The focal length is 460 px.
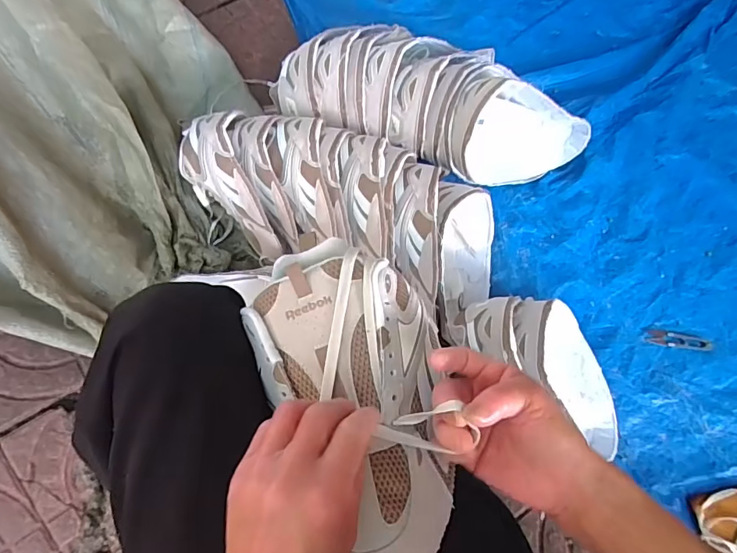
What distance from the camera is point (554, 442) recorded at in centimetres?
27.4

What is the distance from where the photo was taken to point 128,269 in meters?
0.65

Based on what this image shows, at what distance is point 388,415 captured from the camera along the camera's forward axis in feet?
1.01

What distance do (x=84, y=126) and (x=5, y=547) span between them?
564 mm

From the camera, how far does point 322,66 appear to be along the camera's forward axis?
0.68m

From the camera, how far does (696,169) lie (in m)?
0.85

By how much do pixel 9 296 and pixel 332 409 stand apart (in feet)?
1.88

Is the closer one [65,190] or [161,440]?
[161,440]

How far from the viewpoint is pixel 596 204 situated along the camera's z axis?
0.81m

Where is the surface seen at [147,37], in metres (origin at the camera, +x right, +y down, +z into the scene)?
(-0.364, -0.393, 0.758)

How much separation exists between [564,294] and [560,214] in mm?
144

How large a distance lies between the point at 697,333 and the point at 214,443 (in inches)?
30.71

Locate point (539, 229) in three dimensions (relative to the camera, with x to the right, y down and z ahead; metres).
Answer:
(0.291, -0.080, 0.783)

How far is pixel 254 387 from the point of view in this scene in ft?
1.08

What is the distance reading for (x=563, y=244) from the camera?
780mm

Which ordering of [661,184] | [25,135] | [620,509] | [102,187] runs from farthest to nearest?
[661,184]
[102,187]
[25,135]
[620,509]

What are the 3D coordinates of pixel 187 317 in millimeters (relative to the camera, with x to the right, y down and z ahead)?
(-116, 26, 295)

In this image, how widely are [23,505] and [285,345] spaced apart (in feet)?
1.77

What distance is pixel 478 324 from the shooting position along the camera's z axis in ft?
2.02

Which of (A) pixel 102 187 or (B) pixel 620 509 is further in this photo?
(A) pixel 102 187

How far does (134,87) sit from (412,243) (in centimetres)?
49.7

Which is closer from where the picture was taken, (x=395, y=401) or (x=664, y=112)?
(x=395, y=401)

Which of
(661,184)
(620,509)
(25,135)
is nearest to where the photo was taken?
(620,509)
